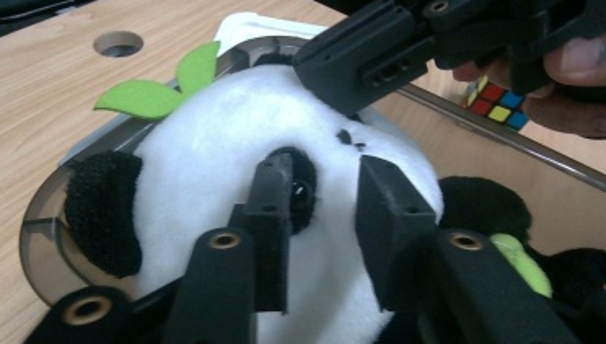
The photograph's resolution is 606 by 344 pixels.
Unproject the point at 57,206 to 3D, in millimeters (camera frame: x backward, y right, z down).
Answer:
(-109, -78, 11)

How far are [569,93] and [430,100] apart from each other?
0.055 meters

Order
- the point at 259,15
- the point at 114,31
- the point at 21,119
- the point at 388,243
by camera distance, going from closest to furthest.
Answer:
1. the point at 388,243
2. the point at 21,119
3. the point at 114,31
4. the point at 259,15

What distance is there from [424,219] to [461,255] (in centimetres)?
1.0

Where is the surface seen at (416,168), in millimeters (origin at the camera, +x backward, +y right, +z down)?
(-109, 34, -1)

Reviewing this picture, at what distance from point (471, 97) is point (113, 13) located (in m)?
0.406

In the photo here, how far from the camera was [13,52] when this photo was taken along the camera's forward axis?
1.097ft

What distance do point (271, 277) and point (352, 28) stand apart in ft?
0.289

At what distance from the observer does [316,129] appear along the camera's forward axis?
11.9 centimetres

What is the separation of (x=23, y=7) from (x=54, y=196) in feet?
2.857

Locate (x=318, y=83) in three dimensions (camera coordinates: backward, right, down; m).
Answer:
(-0.119, 0.005, -0.029)

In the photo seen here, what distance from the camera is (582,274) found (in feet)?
0.501

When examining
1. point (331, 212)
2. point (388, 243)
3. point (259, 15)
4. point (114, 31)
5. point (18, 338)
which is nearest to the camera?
point (388, 243)

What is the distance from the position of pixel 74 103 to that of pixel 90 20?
13.9 centimetres

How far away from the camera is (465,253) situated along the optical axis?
0.067 meters

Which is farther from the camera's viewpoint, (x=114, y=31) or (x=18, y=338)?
(x=114, y=31)

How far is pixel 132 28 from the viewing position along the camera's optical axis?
0.389 m

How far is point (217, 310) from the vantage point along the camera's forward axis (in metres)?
0.054

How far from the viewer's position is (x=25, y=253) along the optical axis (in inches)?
3.85

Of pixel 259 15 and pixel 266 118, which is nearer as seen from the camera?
pixel 266 118

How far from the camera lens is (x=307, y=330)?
4.44 inches

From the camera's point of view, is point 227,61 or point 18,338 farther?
point 18,338

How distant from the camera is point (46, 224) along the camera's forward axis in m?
0.104
